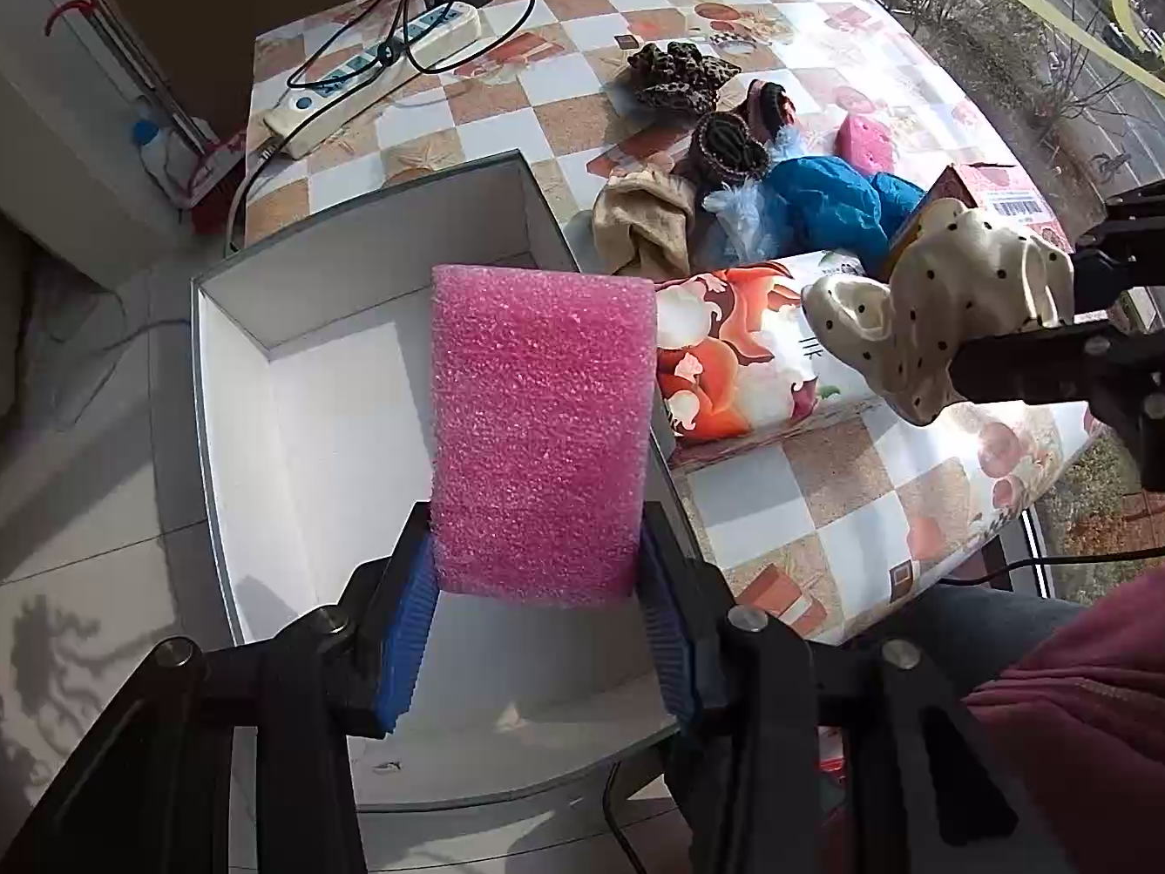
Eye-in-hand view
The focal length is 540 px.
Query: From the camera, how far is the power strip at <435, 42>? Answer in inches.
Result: Estimated at 16.3 inches.
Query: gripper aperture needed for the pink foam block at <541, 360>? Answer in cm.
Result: Around 4.1 centimeters, I'd say.
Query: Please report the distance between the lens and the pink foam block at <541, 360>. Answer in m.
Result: That's 0.098 meters.
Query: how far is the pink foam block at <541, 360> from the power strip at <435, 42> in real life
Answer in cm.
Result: Best guess: 44.9 centimeters.
